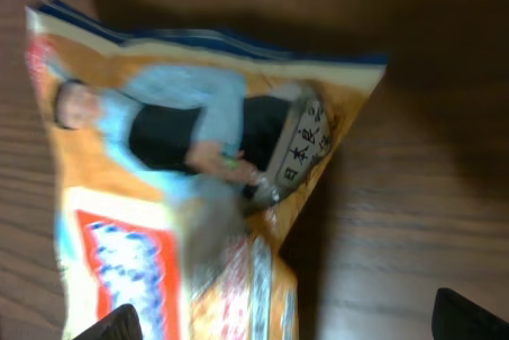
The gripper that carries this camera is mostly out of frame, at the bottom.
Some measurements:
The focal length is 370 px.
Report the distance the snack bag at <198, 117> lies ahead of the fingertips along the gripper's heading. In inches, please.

1.3 in

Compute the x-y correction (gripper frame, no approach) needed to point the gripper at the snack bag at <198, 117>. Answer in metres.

left by 0.023 m / up by 0.047 m

